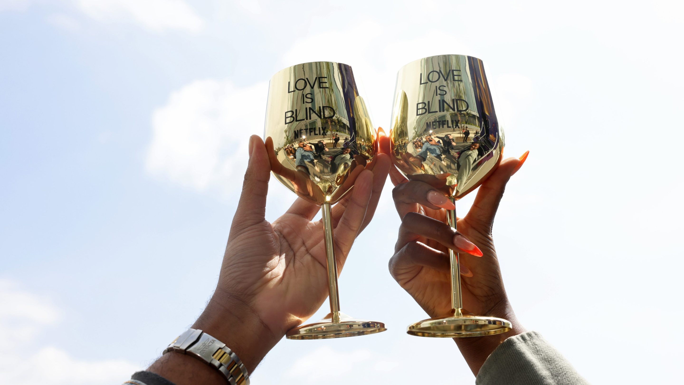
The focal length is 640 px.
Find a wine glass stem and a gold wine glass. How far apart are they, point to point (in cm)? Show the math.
Wine glass stem: at (330, 264), depth ≈ 48.1 cm
Gold wine glass: at (447, 149), depth ≈ 44.9 cm
Offset in the image plane ≈ 11.8 cm
Depth offset = 48.1 - 44.9 = 3.2 cm
Total distance = sqrt(offset in the image plane^2 + depth offset^2) = sqrt(11.8^2 + 3.2^2) = 12.2 cm
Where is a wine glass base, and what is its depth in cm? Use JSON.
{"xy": [459, 326], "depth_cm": 45.0}
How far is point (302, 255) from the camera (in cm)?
55.9
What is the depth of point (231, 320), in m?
0.497
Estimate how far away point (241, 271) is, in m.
0.519
